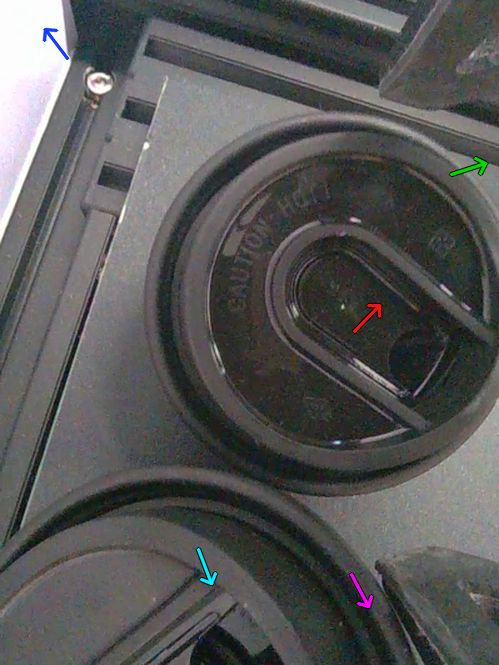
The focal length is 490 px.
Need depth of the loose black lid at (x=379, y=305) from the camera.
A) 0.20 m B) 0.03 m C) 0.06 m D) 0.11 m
D)

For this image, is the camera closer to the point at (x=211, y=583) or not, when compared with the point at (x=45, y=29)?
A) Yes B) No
A)

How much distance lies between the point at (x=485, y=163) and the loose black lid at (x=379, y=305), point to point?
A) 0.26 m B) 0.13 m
B)

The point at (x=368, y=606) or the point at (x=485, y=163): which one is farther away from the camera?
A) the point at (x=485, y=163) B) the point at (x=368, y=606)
A)

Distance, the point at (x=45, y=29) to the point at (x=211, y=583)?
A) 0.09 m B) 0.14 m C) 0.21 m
C)

